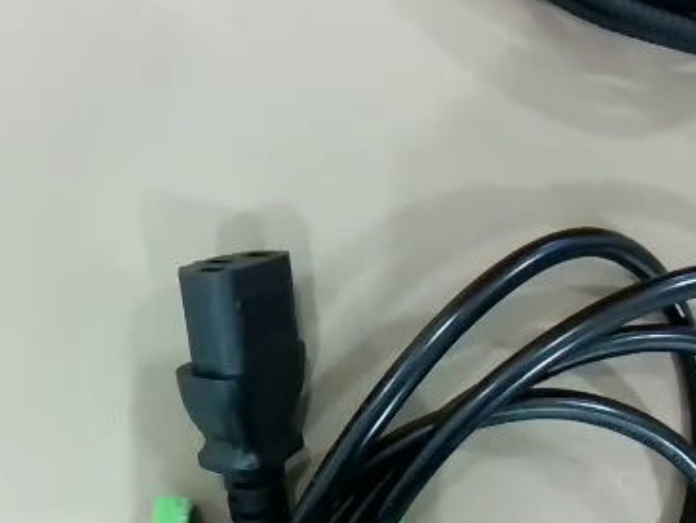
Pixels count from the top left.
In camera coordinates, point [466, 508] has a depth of 15.2 centimetres.
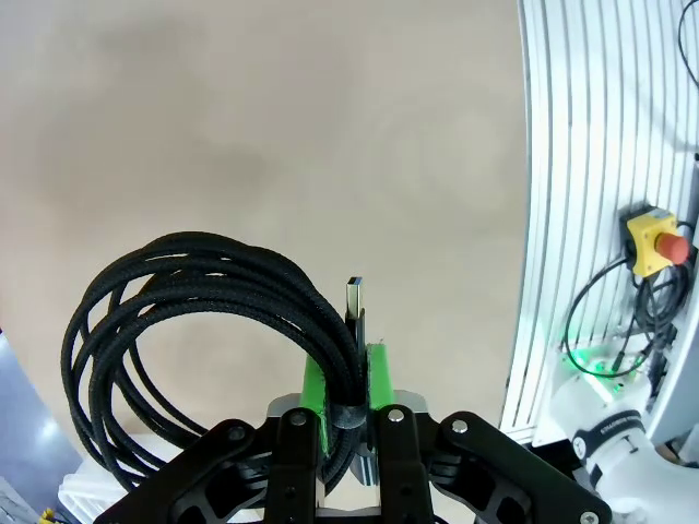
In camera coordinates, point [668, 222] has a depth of 41.5 centimetres.
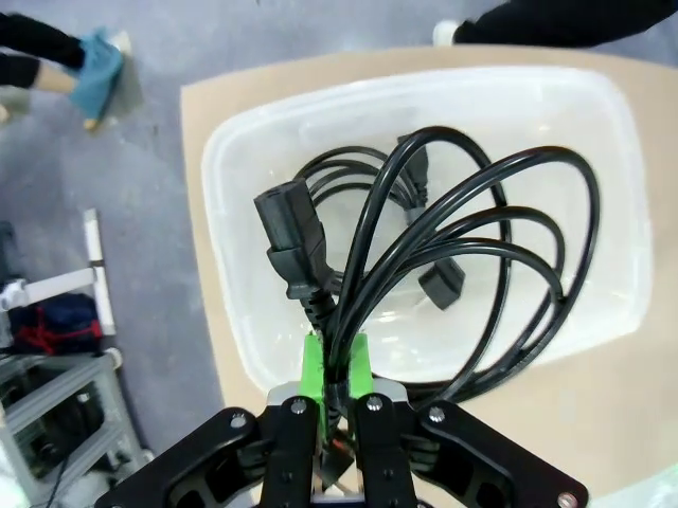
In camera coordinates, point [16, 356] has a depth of 126.1 centimetres.
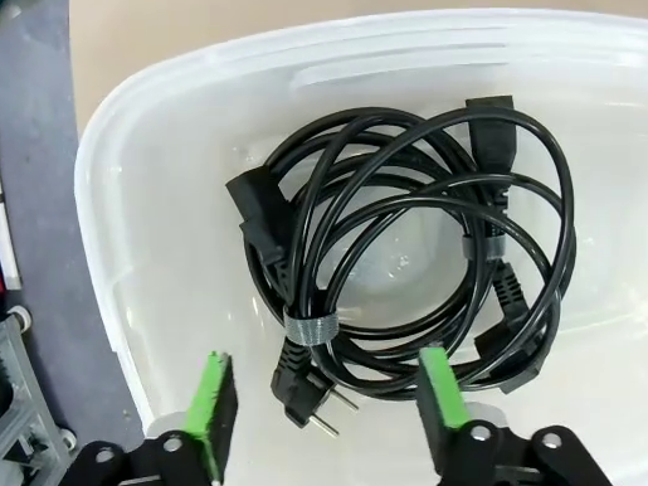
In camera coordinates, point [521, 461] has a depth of 9.2 centimetres.
